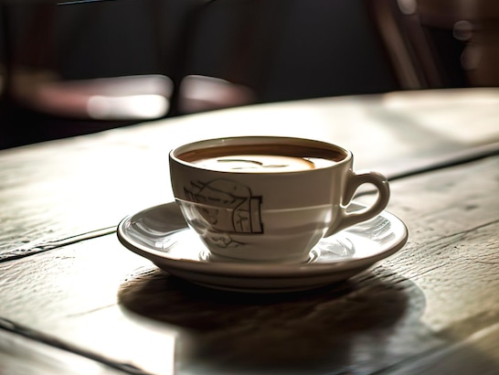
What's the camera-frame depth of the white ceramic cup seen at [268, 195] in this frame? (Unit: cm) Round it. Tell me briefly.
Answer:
70 cm.
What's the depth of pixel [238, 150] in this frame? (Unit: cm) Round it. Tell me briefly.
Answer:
77 cm.
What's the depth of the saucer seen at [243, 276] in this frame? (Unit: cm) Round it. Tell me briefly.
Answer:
69 cm.
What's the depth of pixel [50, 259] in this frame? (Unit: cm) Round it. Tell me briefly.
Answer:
78 cm.
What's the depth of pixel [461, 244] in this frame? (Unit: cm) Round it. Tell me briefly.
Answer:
80 cm.
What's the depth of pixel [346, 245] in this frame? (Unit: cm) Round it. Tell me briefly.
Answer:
77 cm.
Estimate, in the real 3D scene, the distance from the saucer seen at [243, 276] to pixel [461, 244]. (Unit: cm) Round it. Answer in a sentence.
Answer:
I get 17 cm.
